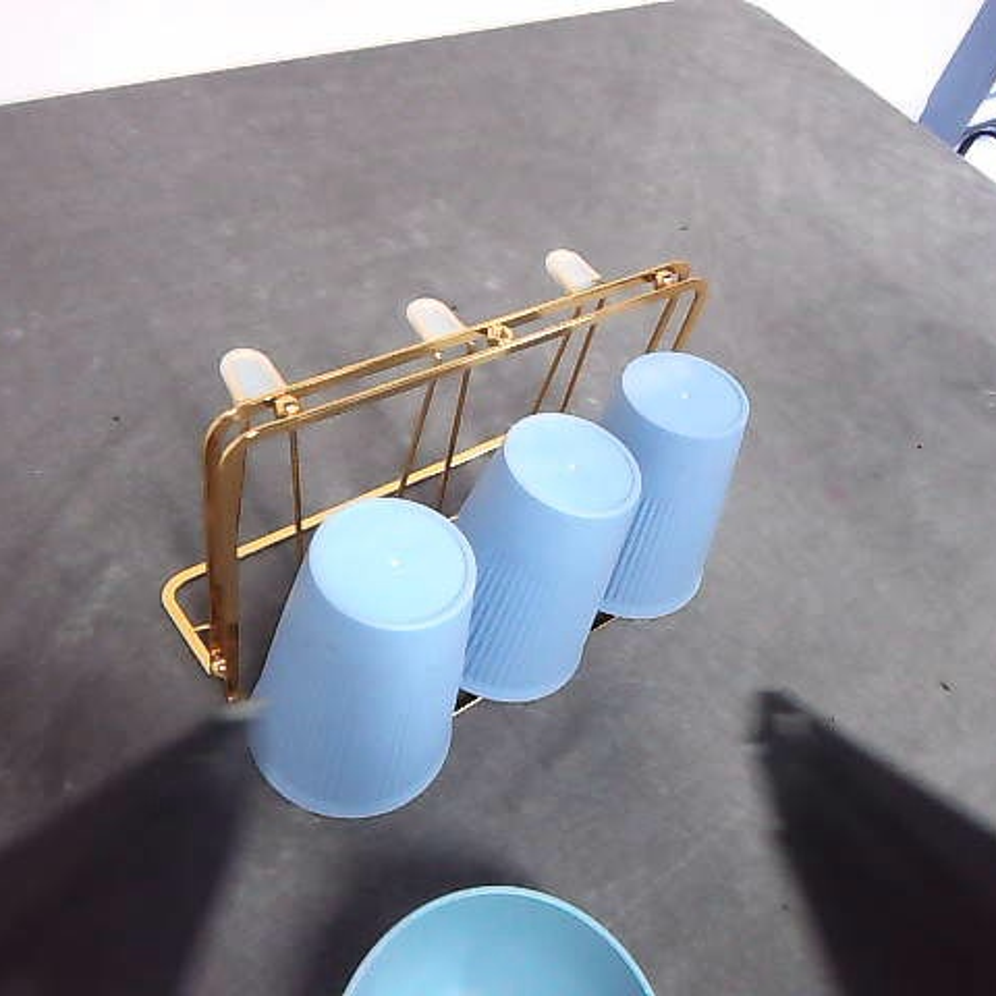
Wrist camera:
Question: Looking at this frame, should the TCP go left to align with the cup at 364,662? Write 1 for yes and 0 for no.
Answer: 1

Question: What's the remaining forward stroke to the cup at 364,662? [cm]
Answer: 16.4

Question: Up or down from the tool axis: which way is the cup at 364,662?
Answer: down

